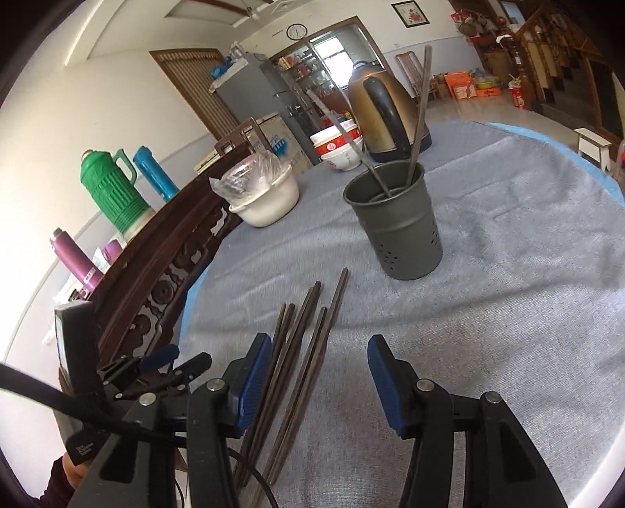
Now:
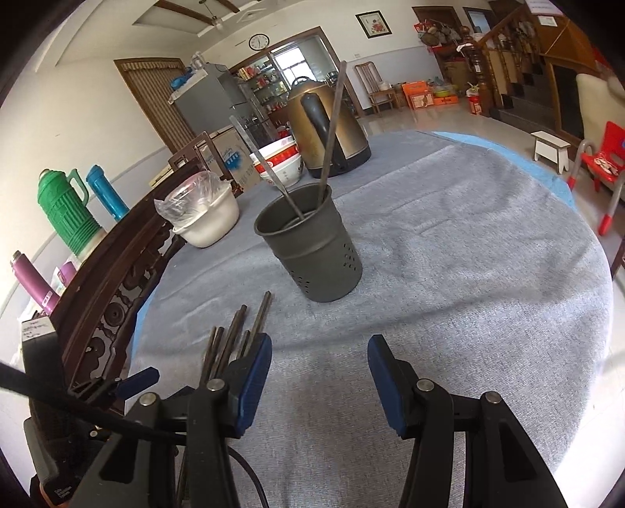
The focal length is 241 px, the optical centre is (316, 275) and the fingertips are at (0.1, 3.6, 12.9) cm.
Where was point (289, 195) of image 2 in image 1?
[375, 171]
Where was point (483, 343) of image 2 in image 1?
[557, 324]
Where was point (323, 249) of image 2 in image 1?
[414, 224]
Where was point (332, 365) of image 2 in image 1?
[420, 342]
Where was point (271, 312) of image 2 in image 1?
[349, 289]
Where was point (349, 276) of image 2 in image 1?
[434, 255]
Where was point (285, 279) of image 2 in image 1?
[361, 257]
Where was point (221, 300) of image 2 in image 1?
[287, 278]
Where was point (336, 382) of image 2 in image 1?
[423, 359]
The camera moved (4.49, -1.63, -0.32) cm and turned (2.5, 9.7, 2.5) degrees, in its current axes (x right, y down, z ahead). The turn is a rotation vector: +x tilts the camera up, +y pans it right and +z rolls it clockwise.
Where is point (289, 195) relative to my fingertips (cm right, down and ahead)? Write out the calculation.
Match in image 1: (375, 171)
Lens distortion: too large to triangulate
Estimated depth ≈ 24.2 cm
Right of the camera ≈ -2.8 cm
Down from the camera ≈ -8.4 cm
Offset = (right, down, depth) - fingertips = (-2.8, -8.4, 24.2) - (0.1, 3.6, 12.9) = (-2.9, -12.0, 11.3) cm
Between the fingers? no
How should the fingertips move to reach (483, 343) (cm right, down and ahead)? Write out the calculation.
Match in image 1: (557, 324)
Lens distortion: noticeable, but triangulation still works here
Without the rotation = (557, 324) rotated by (-2.5, -9.7, -2.5) degrees = (490, 319)
Parallax in y = 319 - 343 = -24 px
Pixels from centre = 319 - 275 = 44 px
Depth = (focal length * move down - pixels from centre * move ahead) / parallax = (241 * (-1.63) - 44 * (-0.32)) / (-24) = (-392.83 - (-14.08)) / (-24) = -378.75 / (-24) = 15.8 cm
Right of the camera ≈ 13.8 cm
Down from the camera ≈ 5.6 cm
Offset = (right, down, depth) - fingertips = (13.8, 5.6, 15.8) - (0.1, 3.6, 12.9) = (13.7, 2.0, 2.9) cm
Between the fingers? no
